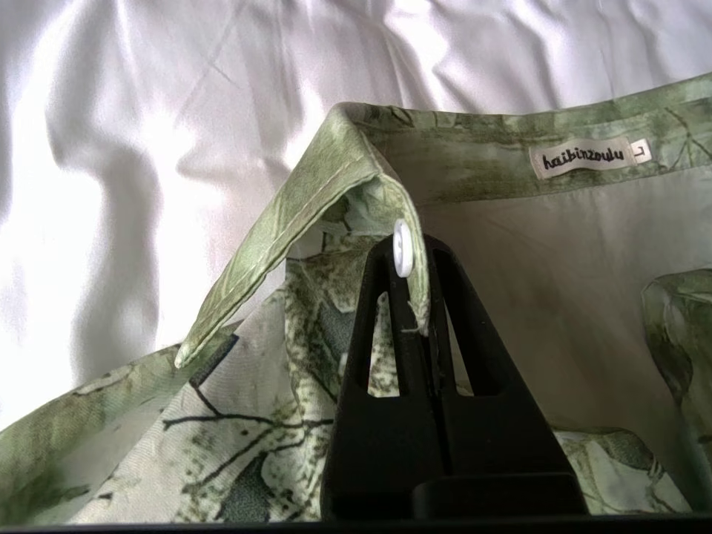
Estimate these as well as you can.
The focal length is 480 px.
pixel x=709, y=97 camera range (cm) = 22
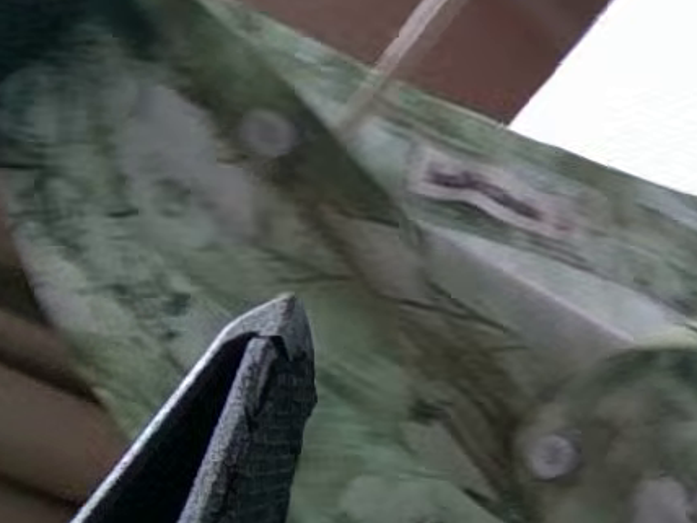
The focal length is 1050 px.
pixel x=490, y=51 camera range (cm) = 161
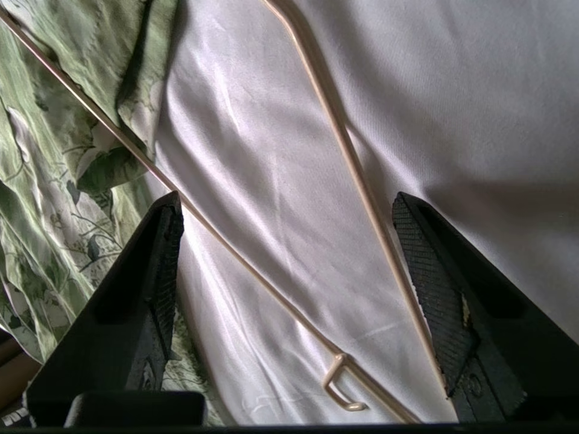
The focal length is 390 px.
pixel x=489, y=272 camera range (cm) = 9
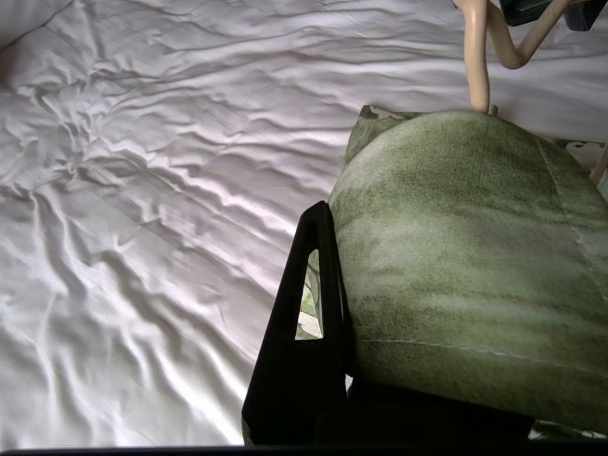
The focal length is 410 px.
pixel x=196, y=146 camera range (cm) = 54
